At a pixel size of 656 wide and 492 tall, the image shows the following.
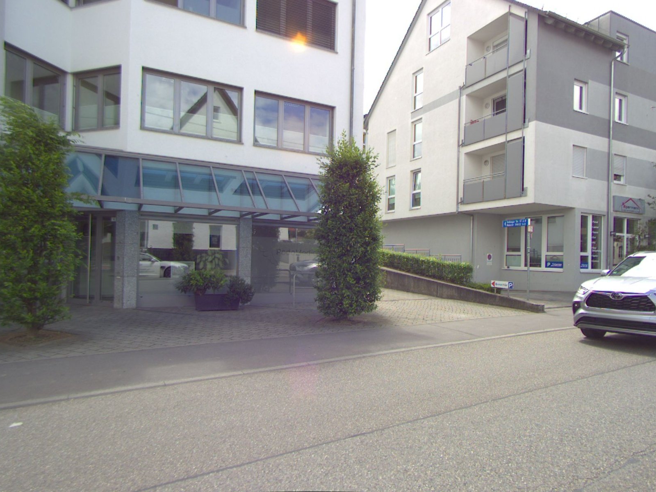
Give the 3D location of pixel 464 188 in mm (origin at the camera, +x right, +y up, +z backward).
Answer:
(6849, 2784, -20549)

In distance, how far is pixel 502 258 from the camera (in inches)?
867

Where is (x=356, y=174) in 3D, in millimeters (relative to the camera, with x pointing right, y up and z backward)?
(655, 1568, -9272)

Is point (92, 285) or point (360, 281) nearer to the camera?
point (360, 281)

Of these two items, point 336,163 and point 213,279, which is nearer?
point 336,163

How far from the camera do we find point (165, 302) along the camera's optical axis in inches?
417

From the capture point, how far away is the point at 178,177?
10477mm

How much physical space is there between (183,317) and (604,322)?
27.3 feet

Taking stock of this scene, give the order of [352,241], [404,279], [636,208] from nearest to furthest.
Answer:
[352,241]
[404,279]
[636,208]

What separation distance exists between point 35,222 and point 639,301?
10.2 m

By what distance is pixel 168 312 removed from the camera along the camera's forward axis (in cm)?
931

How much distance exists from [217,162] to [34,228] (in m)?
5.41

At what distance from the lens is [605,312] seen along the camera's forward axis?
7600mm

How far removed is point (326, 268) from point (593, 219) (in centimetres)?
1691

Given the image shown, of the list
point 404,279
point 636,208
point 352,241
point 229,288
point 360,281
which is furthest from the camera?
point 636,208

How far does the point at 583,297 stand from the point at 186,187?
31.1ft

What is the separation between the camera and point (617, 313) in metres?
7.45

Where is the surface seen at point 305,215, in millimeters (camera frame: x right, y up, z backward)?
(-688, 917, -12420)

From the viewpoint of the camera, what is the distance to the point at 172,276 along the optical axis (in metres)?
10.8

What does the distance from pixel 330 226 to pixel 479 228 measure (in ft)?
49.0

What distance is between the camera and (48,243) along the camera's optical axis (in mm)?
6474

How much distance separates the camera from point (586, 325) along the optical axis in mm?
8415
